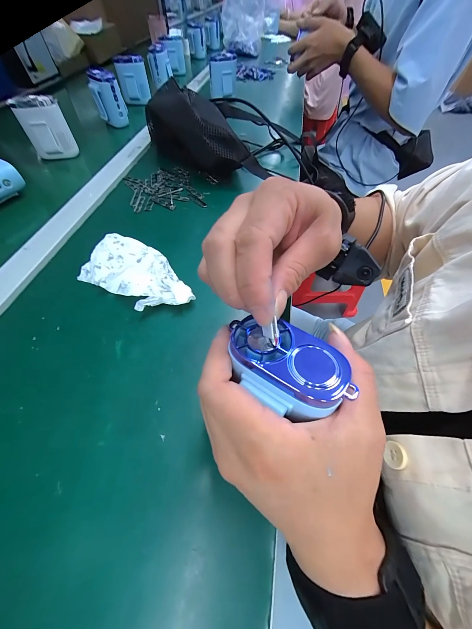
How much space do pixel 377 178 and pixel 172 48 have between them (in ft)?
2.42

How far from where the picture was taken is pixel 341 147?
0.71m

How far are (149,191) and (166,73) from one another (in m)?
0.58

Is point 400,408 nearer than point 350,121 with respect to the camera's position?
Yes

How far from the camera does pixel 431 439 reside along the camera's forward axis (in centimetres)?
13.5

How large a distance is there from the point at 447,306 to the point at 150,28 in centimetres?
151.8

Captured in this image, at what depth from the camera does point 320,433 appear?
0.11 m

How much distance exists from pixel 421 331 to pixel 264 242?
12.5 centimetres

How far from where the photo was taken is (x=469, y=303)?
0.449ft

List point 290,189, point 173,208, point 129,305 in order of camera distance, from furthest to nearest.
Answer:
1. point 173,208
2. point 129,305
3. point 290,189

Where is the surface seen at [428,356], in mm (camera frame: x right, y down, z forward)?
(125, 27, 153)

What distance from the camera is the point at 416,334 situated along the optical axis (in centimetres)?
15.7

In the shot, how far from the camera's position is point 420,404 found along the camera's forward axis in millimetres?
153

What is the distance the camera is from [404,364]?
16.3 cm

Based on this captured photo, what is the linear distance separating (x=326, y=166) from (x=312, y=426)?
86.3cm

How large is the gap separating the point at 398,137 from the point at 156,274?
2.573 feet

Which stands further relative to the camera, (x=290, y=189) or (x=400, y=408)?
(x=400, y=408)

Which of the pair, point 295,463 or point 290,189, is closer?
point 295,463

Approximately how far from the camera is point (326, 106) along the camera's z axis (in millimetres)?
1366

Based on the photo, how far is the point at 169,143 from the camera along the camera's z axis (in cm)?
42.3

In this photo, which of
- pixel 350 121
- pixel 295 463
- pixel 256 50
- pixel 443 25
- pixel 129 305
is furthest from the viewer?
pixel 256 50

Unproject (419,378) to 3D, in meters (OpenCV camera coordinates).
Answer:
(0.121, 0.042, 0.155)

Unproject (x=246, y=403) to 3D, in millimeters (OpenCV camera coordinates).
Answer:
(5, 43, 113)
